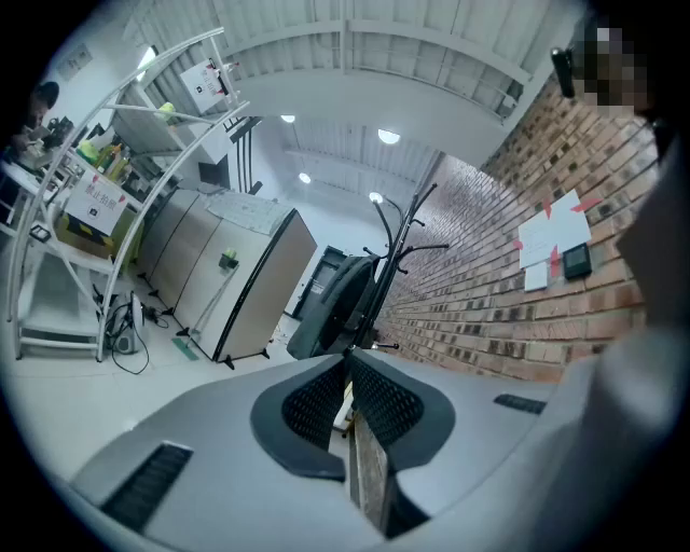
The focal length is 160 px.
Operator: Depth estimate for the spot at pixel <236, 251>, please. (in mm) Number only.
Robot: 1509
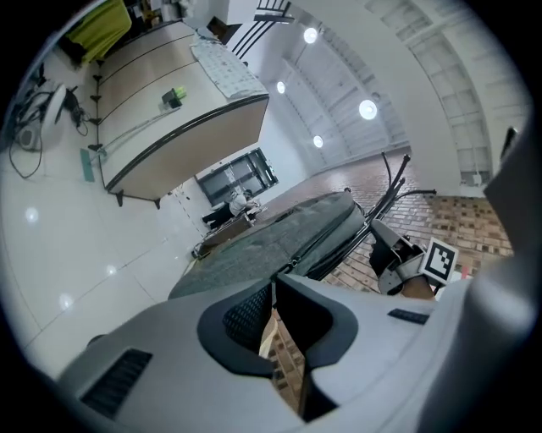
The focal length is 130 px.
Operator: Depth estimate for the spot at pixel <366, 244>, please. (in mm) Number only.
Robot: 815
